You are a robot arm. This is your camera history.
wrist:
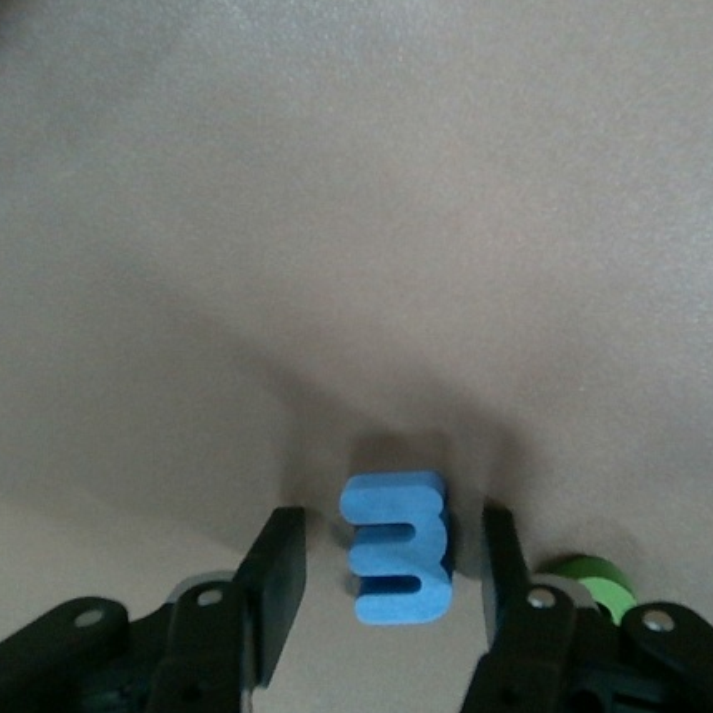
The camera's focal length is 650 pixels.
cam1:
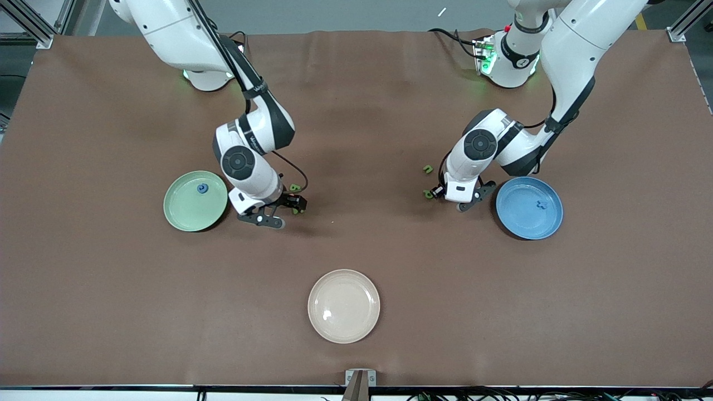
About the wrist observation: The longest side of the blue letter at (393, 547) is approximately 1.4 inches.
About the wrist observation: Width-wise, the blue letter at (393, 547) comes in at 0.9 inches.
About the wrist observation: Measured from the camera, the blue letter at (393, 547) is 5.8 inches away.
